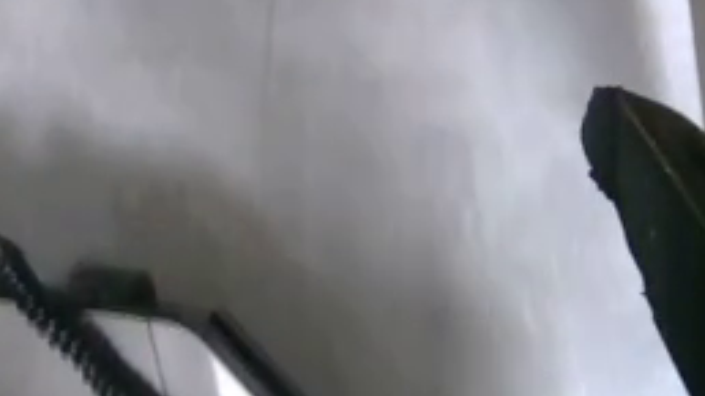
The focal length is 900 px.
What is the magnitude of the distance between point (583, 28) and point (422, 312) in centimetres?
25.1

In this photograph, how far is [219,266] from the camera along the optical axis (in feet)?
2.435

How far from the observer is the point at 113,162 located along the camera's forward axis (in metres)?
0.743

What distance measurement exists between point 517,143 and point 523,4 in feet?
0.354

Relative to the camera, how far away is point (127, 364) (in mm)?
576

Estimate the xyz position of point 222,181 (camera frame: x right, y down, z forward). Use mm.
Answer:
(-108, -14, 736)

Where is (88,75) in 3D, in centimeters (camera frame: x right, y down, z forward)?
(-22.7, -10.6, 74.2)

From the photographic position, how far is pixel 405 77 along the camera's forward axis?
0.722m

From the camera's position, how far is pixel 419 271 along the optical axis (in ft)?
2.400

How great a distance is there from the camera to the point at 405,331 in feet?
2.423

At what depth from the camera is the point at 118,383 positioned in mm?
568

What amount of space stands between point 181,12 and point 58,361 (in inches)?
12.33

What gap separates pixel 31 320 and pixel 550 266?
388 mm

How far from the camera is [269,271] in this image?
740 millimetres

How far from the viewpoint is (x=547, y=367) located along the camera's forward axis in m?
0.728

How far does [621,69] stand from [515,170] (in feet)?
0.355

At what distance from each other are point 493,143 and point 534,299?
0.401 feet

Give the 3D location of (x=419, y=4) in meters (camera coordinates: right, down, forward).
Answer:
(0.051, -0.154, 0.721)
